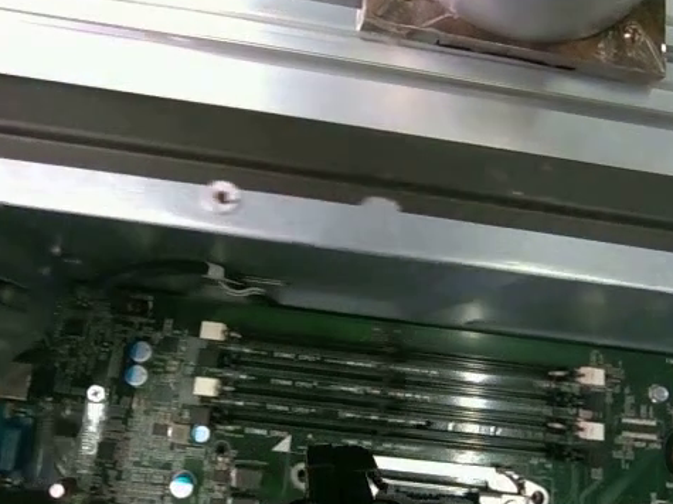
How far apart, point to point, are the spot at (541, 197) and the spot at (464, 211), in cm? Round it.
1cm.
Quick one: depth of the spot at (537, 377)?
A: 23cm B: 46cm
A
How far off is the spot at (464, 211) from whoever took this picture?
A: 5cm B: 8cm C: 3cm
B
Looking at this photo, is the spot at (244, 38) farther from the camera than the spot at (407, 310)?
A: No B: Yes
B
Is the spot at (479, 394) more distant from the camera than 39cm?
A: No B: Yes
A
